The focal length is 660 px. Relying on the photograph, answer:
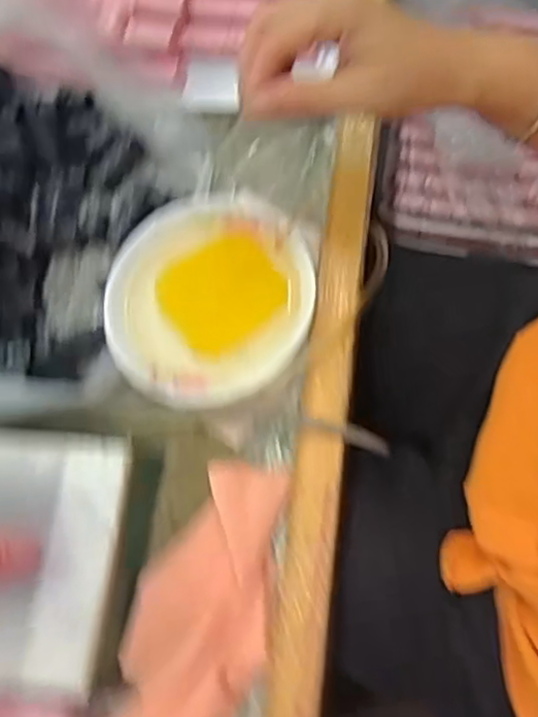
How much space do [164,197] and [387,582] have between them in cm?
31.1

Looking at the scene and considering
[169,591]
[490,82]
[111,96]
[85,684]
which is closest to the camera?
[490,82]

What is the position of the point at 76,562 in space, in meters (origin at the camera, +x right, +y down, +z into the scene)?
(-0.099, 0.105, 0.399)

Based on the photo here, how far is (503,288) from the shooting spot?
1.725ft

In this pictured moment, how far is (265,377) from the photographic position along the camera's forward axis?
1.367 ft

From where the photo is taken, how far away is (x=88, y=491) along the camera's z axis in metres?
0.41

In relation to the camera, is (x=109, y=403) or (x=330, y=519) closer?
(x=330, y=519)

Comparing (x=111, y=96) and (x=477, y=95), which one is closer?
(x=477, y=95)

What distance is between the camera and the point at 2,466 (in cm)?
41.8

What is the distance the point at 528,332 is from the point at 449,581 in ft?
0.54

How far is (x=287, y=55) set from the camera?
0.33 metres

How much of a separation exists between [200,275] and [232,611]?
0.20 metres

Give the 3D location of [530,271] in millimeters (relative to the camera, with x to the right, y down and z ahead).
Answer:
(221, -74, 527)

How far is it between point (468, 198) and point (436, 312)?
0.741 feet

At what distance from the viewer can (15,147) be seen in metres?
0.47

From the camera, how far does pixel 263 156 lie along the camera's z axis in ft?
1.57

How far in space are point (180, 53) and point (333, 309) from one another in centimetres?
23.9

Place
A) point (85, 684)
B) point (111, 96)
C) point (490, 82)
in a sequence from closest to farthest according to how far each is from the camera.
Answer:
point (490, 82)
point (85, 684)
point (111, 96)

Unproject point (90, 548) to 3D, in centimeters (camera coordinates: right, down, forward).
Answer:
(-9.2, 9.9, 40.0)

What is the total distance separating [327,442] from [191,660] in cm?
13.4

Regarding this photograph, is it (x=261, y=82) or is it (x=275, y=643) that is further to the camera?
(x=275, y=643)

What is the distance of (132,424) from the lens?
43.7cm

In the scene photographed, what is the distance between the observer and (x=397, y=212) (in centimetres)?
71.4
